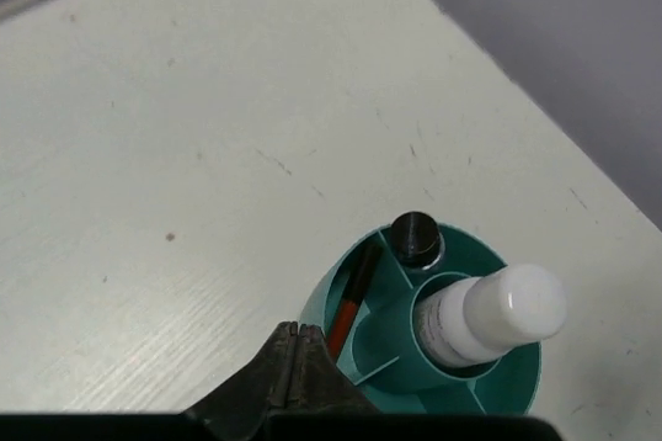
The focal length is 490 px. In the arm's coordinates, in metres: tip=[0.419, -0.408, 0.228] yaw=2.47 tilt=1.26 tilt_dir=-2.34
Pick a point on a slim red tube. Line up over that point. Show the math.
Slim red tube: at (354, 304)
Spot straight below the gripper: (223, 404)
Error right in the image ~ 0.067 m
Error up in the image ~ 0.054 m
Image right, in the arm's axes = (cos(yaw), sin(yaw)) = (cos(2.47), sin(2.47)) = (-0.783, 0.622)
Image up, in the arm's axes = (-sin(yaw), cos(yaw)) = (-0.622, -0.783)
Move = error right * image right + error up * image up = 0.067 * (-0.783, 0.622) + 0.054 * (-0.622, -0.783) = (-0.086, -0.001) m
Target = tip + move = (0.419, -0.408) + (-0.086, -0.001) = (0.333, -0.409) m
Length of the move = sqrt((-0.086)**2 + (-0.001)**2) = 0.086 m
Lined up before moving (within 0.02 m)? 0.086 >= 0.02, so no
